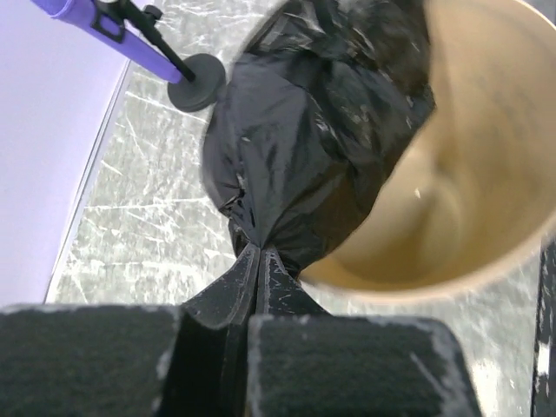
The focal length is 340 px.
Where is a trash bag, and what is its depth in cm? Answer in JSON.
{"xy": [313, 148], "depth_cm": 17.4}
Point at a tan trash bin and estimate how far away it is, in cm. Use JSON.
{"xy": [486, 165], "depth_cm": 34.8}
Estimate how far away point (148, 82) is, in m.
0.66
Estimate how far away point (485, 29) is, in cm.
25.1
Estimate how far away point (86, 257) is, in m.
0.60
